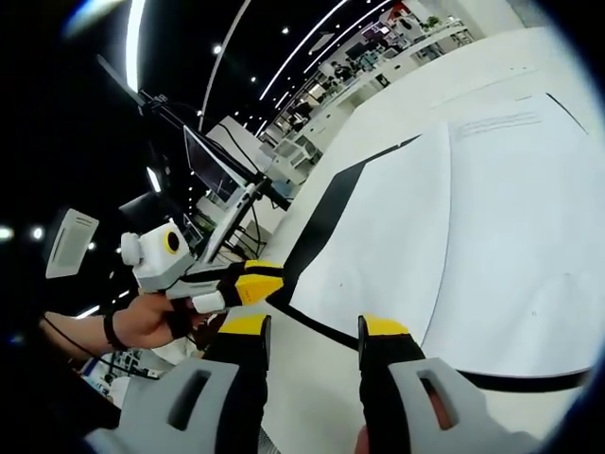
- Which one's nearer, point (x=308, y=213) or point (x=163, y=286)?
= point (x=163, y=286)
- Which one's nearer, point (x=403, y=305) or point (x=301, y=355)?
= point (x=403, y=305)
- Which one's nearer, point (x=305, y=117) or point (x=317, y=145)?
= point (x=317, y=145)
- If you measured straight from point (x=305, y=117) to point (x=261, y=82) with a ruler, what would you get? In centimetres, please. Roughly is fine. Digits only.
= 164
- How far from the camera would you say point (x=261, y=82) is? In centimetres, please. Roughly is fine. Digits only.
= 406
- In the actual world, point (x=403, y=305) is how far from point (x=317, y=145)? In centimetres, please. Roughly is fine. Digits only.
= 291
